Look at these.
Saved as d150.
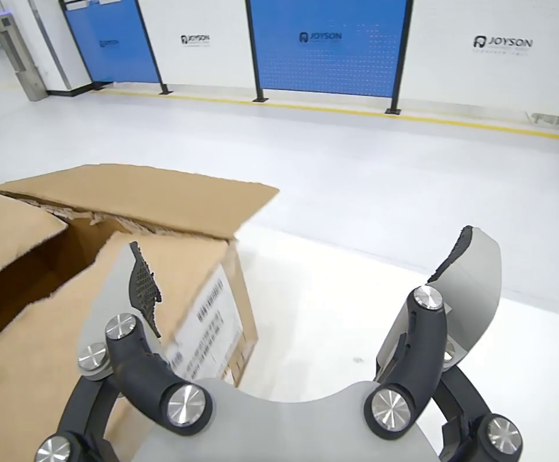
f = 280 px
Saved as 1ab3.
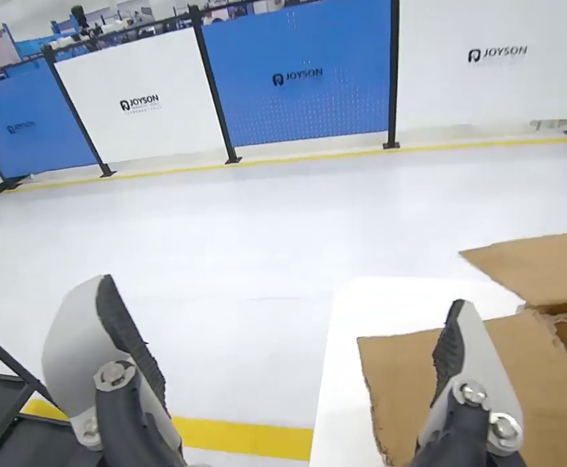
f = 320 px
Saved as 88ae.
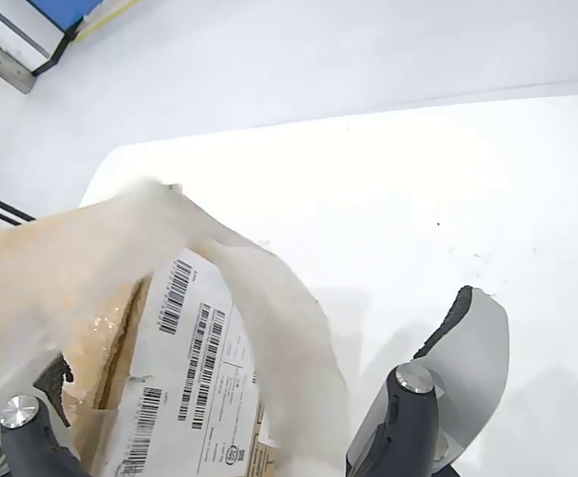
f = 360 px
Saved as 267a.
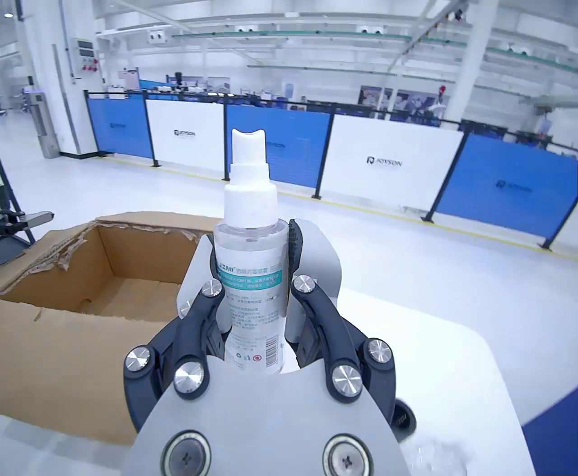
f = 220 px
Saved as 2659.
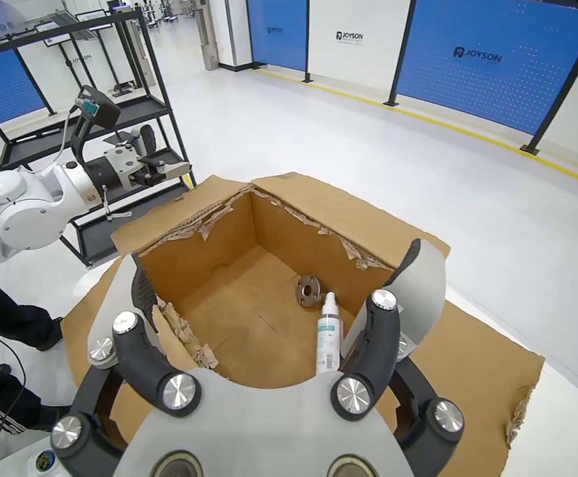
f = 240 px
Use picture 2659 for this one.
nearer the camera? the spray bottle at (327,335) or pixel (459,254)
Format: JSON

{"value": "spray bottle at (327,335)"}

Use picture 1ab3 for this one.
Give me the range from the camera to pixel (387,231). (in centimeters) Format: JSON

{"value_cm": 177}

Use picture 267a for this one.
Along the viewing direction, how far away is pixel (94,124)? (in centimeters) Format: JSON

{"value_cm": 369}

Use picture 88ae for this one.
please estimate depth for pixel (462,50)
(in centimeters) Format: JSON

{"value_cm": 118}

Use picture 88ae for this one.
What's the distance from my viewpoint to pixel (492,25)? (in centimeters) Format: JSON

{"value_cm": 116}

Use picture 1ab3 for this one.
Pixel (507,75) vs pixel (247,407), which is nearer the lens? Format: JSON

{"value": "pixel (247,407)"}

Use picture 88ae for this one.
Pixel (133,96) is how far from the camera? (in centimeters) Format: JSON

{"value_cm": 231}

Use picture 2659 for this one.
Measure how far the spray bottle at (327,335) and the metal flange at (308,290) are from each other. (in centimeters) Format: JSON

{"value_cm": 9}

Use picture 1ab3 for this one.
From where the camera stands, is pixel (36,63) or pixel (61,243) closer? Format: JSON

{"value": "pixel (61,243)"}

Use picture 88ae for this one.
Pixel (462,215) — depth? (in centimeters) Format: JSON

{"value_cm": 26}

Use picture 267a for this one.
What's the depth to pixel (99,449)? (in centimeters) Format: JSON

{"value_cm": 26}

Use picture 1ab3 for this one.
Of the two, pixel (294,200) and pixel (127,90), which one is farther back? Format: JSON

{"value": "pixel (127,90)"}

